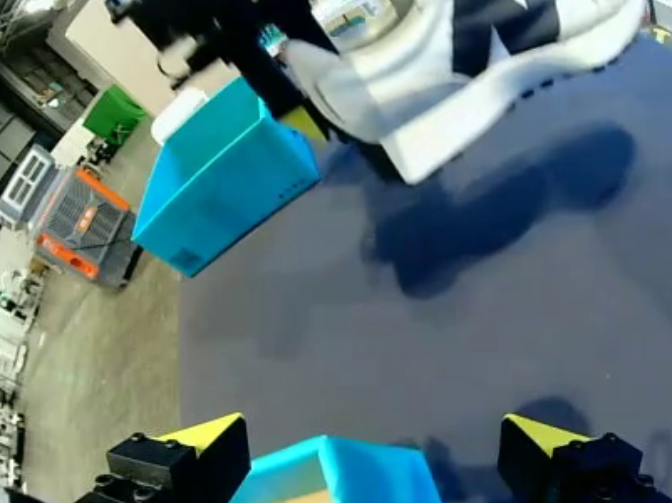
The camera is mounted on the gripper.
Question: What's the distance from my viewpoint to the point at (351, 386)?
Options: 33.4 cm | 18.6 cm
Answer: 33.4 cm

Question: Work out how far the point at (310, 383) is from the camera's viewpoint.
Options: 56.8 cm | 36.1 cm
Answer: 36.1 cm

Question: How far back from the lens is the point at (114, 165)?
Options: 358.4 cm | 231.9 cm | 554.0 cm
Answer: 554.0 cm

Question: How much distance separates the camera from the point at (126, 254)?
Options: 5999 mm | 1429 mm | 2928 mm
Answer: 2928 mm

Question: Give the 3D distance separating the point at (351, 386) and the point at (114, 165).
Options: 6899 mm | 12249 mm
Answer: 6899 mm

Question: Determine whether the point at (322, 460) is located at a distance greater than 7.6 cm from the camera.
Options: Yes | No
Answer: Yes

